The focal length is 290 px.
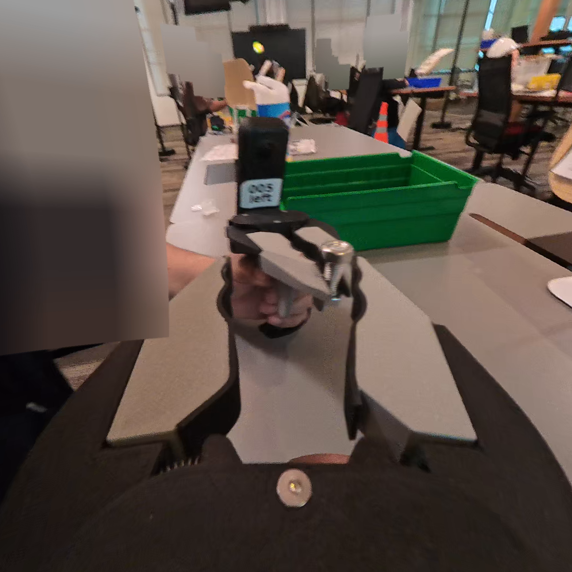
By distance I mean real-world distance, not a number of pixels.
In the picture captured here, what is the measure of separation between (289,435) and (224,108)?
318.8 centimetres

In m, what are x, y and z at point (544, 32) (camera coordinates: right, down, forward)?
(3.826, -3.743, 4.250)

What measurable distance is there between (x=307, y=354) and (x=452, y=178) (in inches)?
15.14

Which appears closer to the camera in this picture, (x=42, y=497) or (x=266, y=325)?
(x=42, y=497)

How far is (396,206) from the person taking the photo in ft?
1.395

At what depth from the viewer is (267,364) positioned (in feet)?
0.992

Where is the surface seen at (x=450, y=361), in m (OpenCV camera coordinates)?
(0.045, 0.020, 0.078)

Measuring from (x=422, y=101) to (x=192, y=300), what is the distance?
5.020 m

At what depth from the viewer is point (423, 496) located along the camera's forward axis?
0.048 metres

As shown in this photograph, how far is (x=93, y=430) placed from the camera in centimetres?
6.3

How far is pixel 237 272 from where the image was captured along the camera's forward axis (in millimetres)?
268

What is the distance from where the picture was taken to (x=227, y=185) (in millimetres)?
836

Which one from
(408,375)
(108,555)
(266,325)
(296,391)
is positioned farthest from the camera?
(266,325)

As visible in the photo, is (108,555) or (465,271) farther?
(465,271)

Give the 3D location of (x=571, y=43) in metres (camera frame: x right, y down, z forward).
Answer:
(3.510, -2.975, 3.527)

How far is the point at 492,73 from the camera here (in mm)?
2229

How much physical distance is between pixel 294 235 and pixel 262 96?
2.067 feet

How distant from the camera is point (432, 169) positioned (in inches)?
20.61

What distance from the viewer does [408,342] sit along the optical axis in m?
0.084

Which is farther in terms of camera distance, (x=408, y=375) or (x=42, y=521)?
(x=408, y=375)

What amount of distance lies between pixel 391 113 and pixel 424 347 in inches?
190.18

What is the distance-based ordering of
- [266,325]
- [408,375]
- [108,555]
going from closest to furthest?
[108,555] → [408,375] → [266,325]

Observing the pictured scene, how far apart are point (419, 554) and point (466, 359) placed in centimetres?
5.1
